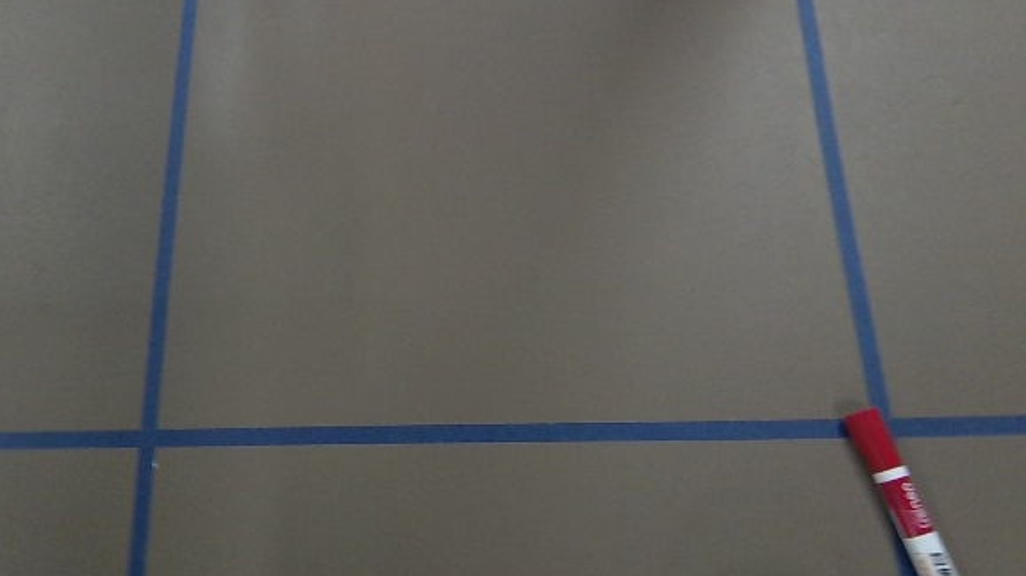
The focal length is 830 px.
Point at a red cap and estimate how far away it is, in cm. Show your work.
Position in the image: (869, 430)
Edge pixels: (860, 412), (885, 469)
Size in pixels = sqrt((885 - 860)^2 + (469 - 412)^2) = 62 px
True size: about 3.0 cm
Distance from the camera = focal length * true size / size in pixels = 830 * 3.0 / 62 = 40.2 cm
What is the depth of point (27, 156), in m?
0.543
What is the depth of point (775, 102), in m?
0.491
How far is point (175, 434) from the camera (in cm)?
47.6
